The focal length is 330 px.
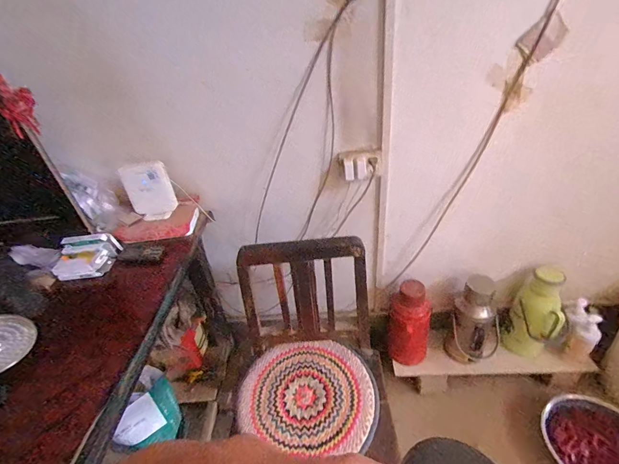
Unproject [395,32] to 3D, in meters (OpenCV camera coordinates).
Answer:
(0.208, -0.482, 0.804)

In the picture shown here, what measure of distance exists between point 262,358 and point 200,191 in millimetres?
565

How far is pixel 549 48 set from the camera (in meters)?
0.822

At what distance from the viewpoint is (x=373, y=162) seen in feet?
3.256

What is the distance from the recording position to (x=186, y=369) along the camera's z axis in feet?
4.373

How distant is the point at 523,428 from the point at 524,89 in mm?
1220

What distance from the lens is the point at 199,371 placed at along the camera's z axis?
136.4cm

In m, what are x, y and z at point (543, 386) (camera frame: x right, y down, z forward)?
(0.917, 0.606, 1.300)

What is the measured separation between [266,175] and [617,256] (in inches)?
54.85

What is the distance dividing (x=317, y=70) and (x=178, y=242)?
62.1 cm

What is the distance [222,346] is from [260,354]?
0.406m

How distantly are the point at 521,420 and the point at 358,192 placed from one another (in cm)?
110.7

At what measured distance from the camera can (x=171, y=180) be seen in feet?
3.302

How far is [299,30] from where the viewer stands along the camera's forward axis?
79.0 cm

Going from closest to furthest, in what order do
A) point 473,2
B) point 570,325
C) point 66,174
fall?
point 473,2, point 66,174, point 570,325

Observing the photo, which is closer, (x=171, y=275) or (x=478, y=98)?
(x=478, y=98)

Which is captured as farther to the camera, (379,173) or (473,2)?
(379,173)

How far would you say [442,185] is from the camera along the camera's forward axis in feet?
3.520

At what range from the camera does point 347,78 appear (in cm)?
88.9

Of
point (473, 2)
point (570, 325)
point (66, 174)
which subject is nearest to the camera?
point (473, 2)

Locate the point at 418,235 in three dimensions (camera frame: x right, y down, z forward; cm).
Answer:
(39.2, 1.3, 118.7)

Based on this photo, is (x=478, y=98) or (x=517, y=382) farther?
(x=517, y=382)

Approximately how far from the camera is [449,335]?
53.49 inches
